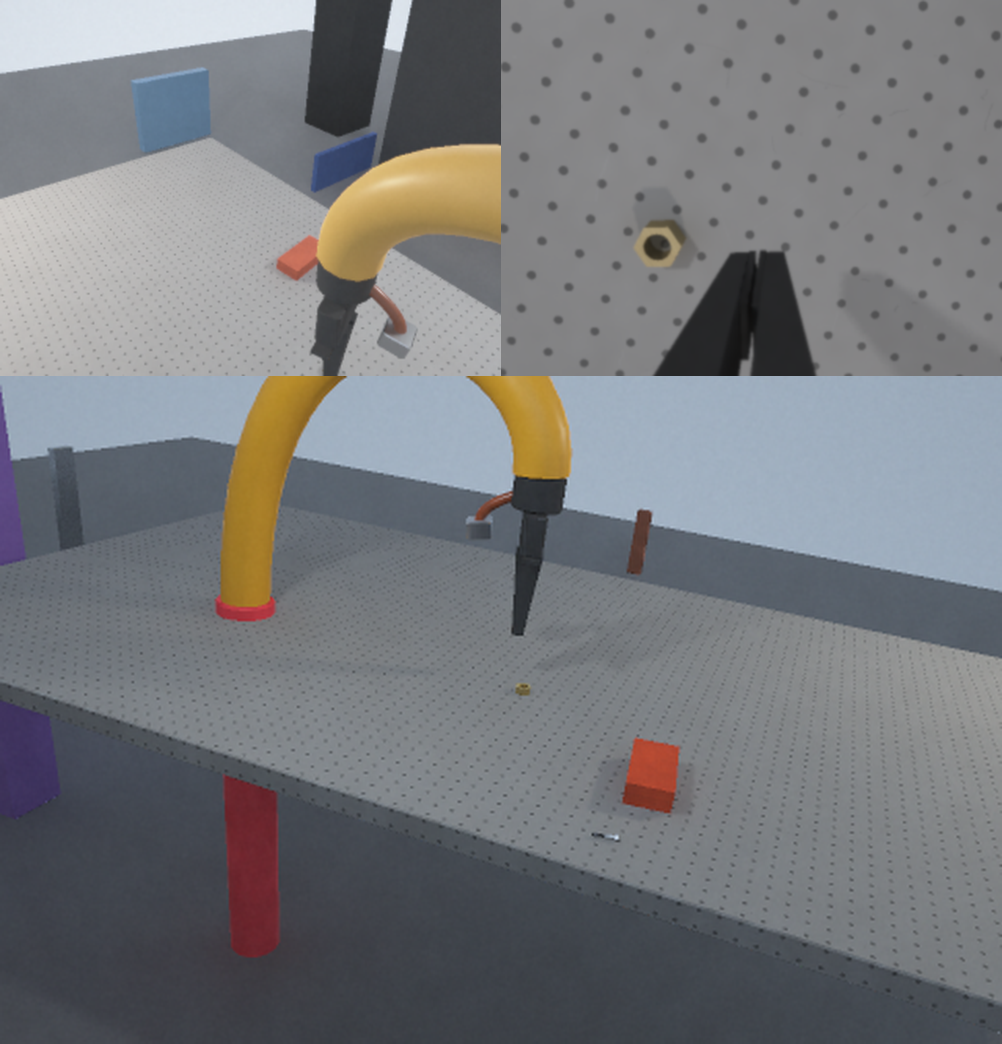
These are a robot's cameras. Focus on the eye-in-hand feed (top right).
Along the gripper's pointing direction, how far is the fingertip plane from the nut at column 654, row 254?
Close to 6.0 cm.

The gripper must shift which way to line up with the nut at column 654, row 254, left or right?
Left!

